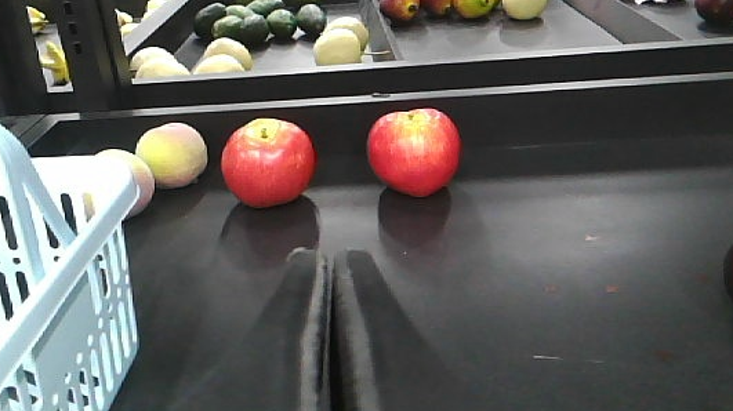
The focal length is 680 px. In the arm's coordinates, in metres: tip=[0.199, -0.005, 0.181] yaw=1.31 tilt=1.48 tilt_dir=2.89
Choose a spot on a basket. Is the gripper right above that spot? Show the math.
Basket: pixel (14, 344)
Spot straight below the gripper: below the picture
Gap right in the picture ≈ -0.154 m
Gap up in the picture ≈ 0.151 m
Picture right, in the arm's axes = (cos(yaw), sin(yaw)) = (cos(1.31), sin(1.31)) = (0.258, 0.966)
Picture up, in the arm's axes = (-sin(yaw), cos(yaw)) = (-0.966, 0.258)
Move = gap right × picture right + gap up × picture up = -0.154 × (0.258, 0.966) + 0.151 × (-0.966, 0.258) = (-0.186, -0.110) m
New position = tip + move = (0.199, -0.005) + (-0.186, -0.110) = (0.013, -0.115) m
Length of the move = √((-0.186)² + (-0.110)²) = 0.216 m
Lined up (within 0.02 m)? 0.216 ≥ 0.02, so no
